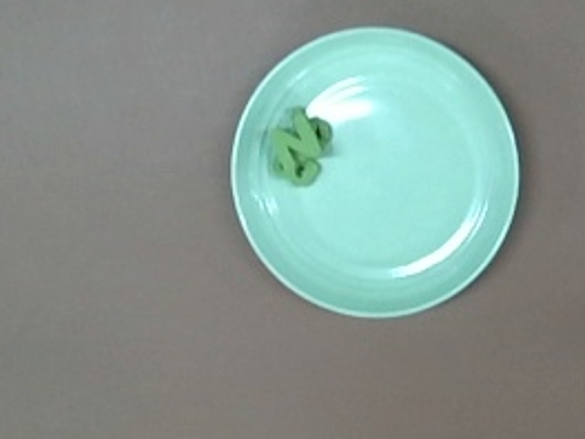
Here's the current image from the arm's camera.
Grasp planning: width of the pale green plate seen at x=399, y=222 (centimeters)? Digits only. Answer: 19.8
Depth reading at the pale green plate seen at x=399, y=222 (centimeters)? Digits only. Answer: 61.8
